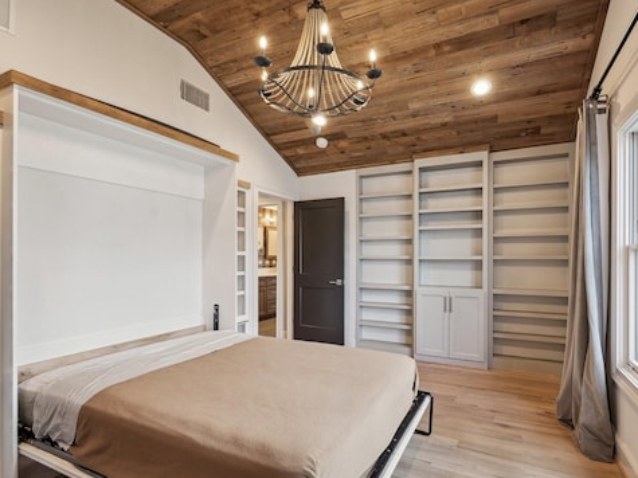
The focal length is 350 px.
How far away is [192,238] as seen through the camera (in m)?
3.58

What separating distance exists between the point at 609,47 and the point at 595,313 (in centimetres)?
189

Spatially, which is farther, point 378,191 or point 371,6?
point 378,191

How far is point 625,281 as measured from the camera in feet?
7.20

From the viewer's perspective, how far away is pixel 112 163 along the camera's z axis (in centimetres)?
290

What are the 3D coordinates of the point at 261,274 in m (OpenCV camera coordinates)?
(-1.03, 0.67, 6.50)

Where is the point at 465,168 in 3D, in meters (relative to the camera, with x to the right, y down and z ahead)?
(1.86, -0.88, 4.30)

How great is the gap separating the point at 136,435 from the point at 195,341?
55.2 inches

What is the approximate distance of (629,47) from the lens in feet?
6.62

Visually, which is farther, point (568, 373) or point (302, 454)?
point (568, 373)

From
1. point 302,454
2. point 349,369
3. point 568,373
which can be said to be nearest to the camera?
point 302,454

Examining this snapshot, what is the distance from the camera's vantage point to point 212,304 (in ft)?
11.8

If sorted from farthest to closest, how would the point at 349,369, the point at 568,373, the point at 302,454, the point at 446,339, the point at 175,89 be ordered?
the point at 446,339, the point at 175,89, the point at 568,373, the point at 349,369, the point at 302,454

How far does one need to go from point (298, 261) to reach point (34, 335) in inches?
127

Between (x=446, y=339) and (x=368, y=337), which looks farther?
(x=368, y=337)

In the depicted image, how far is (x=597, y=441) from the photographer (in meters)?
2.17

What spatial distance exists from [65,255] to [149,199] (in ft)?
2.67

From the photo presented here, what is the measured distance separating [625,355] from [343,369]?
74.2 inches

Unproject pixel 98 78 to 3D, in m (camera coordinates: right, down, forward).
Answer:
(-1.69, -1.24, 2.89)

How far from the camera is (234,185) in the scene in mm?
3553

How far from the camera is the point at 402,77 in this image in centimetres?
344

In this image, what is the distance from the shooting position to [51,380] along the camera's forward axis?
2101mm

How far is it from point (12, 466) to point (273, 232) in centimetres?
629
